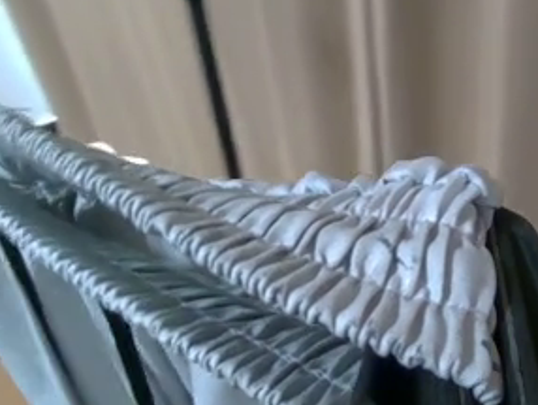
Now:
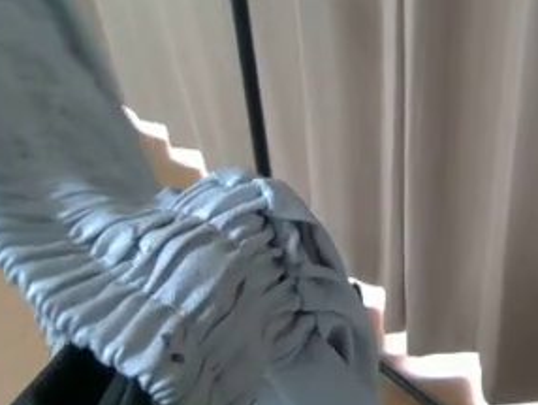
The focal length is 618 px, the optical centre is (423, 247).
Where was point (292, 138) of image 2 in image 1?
[269, 171]
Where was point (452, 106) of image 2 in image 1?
[428, 136]
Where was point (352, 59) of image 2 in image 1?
[324, 93]
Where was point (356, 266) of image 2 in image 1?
hidden
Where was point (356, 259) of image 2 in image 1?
hidden
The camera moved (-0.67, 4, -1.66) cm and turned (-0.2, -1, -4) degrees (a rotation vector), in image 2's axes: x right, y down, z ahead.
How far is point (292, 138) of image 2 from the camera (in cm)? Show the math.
Match in image 1: (269, 171)
Lens distortion: small
Without the rotation = (269, 171) rotated by (0.2, 1, 4) degrees = (286, 159)
Disparity in y = 159 - 138 = 21 px
Pixels from centre = 159 - 247 = -88 px
Depth = (focal length * move down - pixels from centre * move ahead) / disparity = (618 * 4 - (-88) * (-1.66)) / 21 = (2472 - 146.08) / 21 = 2325.92 / 21 = 110.8 cm
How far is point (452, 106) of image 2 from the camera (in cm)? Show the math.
Match in image 1: (428, 136)
Lens distortion: small
Without the rotation = (428, 136) rotated by (0.2, 1, 4) degrees = (447, 135)
Disparity in y = 135 - 106 = 29 px
Pixels from centre = 135 - 247 = -112 px
Depth = (focal length * move down - pixels from centre * move ahead) / disparity = (618 * 4 - (-112) * (-1.66)) / 29 = (2472 - 185.92) / 29 = 2286.08 / 29 = 78.8 cm
